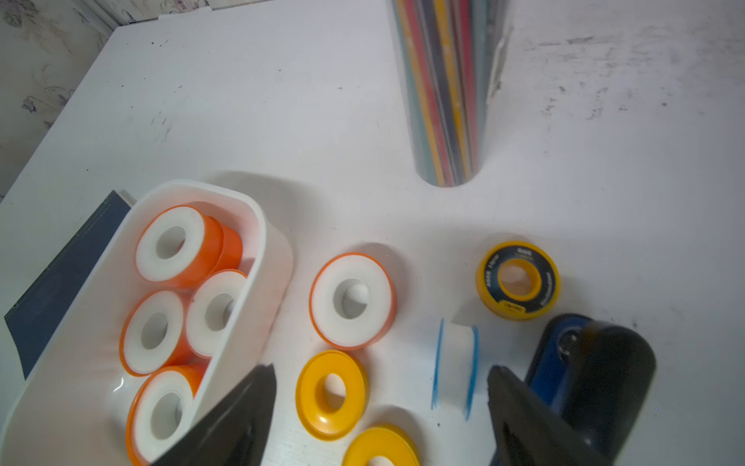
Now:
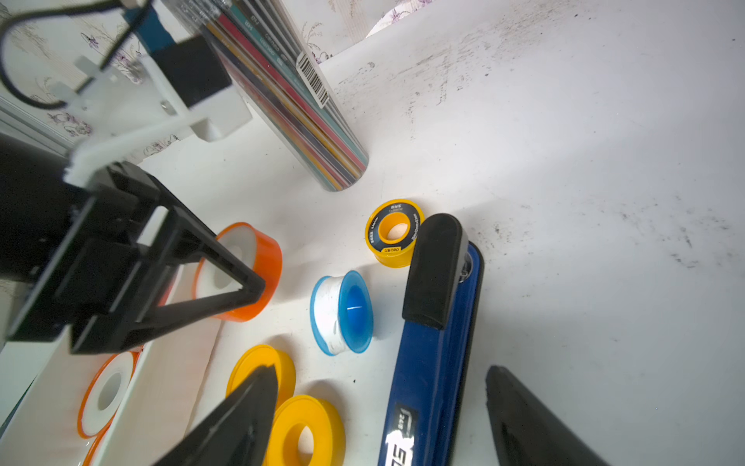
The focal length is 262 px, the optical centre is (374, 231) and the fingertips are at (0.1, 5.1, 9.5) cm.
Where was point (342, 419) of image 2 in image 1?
[421, 459]
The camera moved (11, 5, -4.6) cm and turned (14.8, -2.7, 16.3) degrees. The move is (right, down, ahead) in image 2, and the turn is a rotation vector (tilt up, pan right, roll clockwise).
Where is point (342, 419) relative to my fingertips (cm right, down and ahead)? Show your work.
Match in image 1: (421, 459)
Lens distortion: small
Without the rotation = (421, 459) rotated by (-14.8, 2.7, -16.3) degrees = (548, 586)
Shift in x = 548 − 342 = 206 px
Pixels from centre = 548 − 374 = 174 px
Depth = (focal length × move right − pixels from centre × move ahead) ÷ shift = (262 × 11 − 174 × (-4.6)) ÷ 206 = (2882 − (-800.4)) ÷ 206 = 3682.4 ÷ 206 = 17.9 cm
Right of the camera ≈ -2.2 cm
Down from the camera ≈ 12.0 cm
Offset = (right, down, depth) − fingertips = (-2.2, 12.0, 17.9) − (0.1, 5.1, 9.5) = (-2.3, 6.9, 8.4) cm
Between the fingers? no
